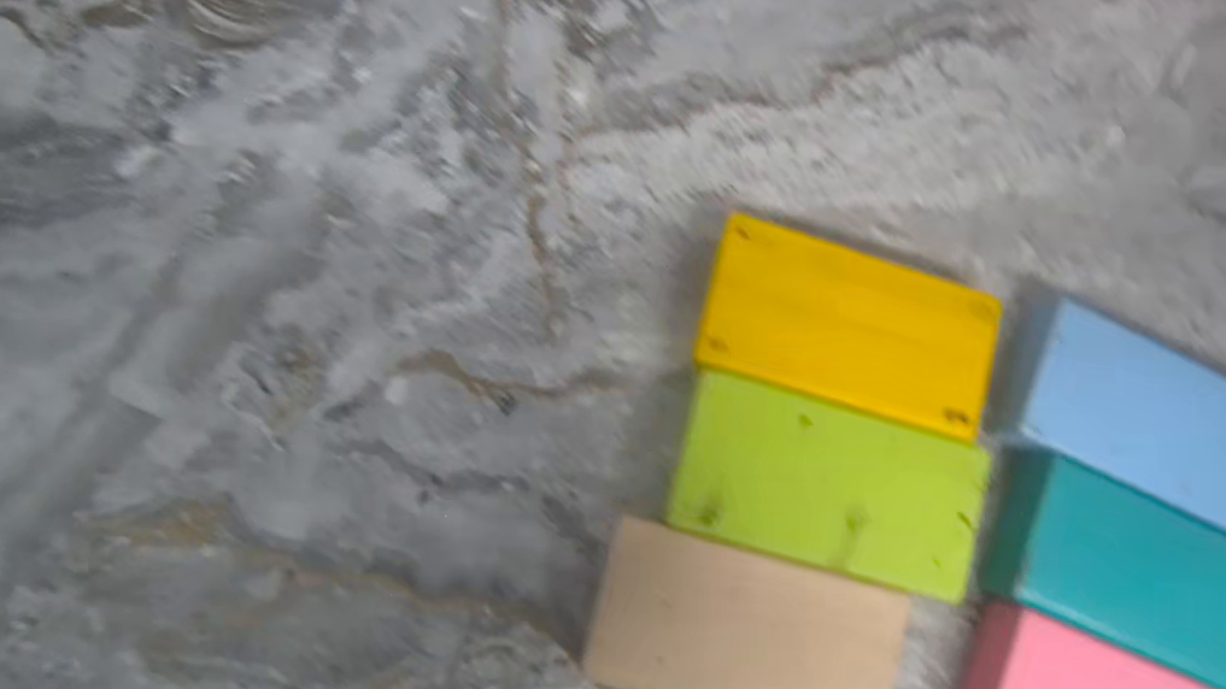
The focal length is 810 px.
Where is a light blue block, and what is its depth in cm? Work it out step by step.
Position in the image: (1154, 418)
Endpoints: (1123, 482), (1178, 350)
Size in pixels = √((1178 − 1123)² + (482 − 350)²) = 143 px
True size ≈ 2.9 cm
Depth = focal length × true size / size in pixels = 810 × 2.9 / 143 = 16.4 cm
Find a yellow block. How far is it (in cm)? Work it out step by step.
Position in the image: (846, 322)
Endpoints: (709, 286), (991, 369)
Size in pixels = √((991 − 709)² + (369 − 286)²) = 294 px
True size ≈ 6.0 cm
Depth = focal length × true size / size in pixels = 810 × 6.0 / 294 = 16.5 cm
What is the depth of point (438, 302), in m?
0.16
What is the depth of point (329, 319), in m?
0.16
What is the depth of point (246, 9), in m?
0.16
